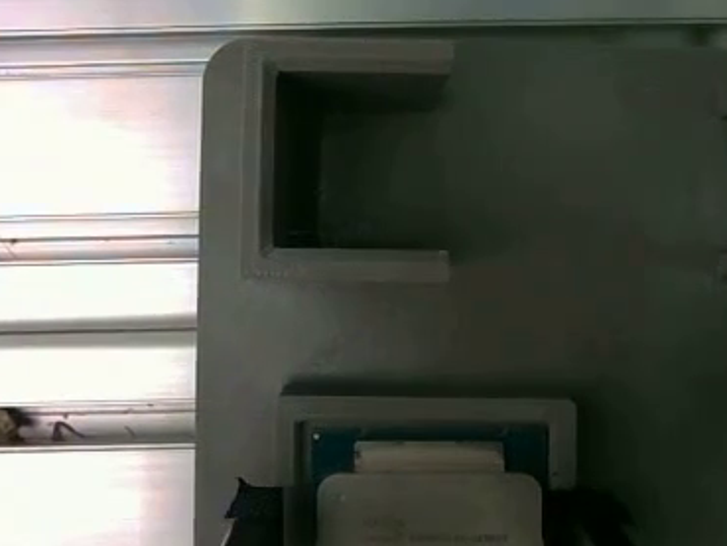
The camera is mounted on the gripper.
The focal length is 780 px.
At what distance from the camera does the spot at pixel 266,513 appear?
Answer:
around 14.2 cm
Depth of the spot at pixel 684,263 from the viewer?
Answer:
around 16.2 cm
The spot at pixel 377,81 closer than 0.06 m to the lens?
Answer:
nope
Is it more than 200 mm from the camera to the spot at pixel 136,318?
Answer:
nope
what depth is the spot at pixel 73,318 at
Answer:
around 17.0 cm
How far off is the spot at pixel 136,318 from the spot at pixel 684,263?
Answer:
around 11.6 cm
